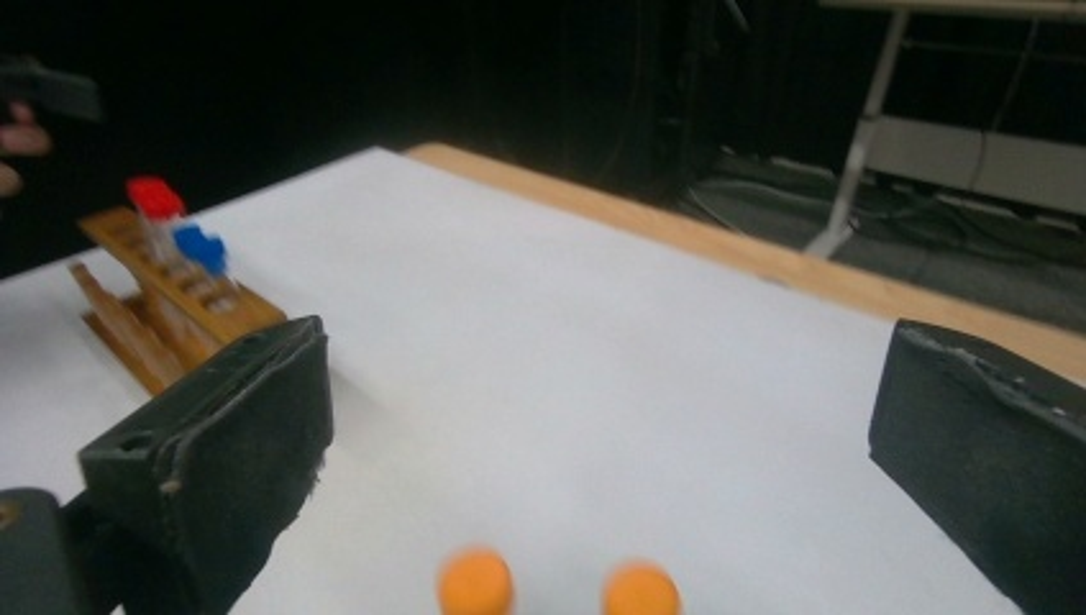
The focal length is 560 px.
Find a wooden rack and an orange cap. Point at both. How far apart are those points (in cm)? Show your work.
Wooden rack: pixel (149, 339), depth ≈ 33.1 cm
Orange cap: pixel (477, 580), depth ≈ 15.4 cm
Difference across the image ≈ 22.4 cm
Depth difference = 33.1 − 15.4 = 17.7 cm
Total distance = √(difference across the image² + depth difference²) = √(22.4² + 17.7²) = 28.5 cm
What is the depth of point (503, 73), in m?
1.712
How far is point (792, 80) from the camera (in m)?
2.013
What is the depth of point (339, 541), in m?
0.297
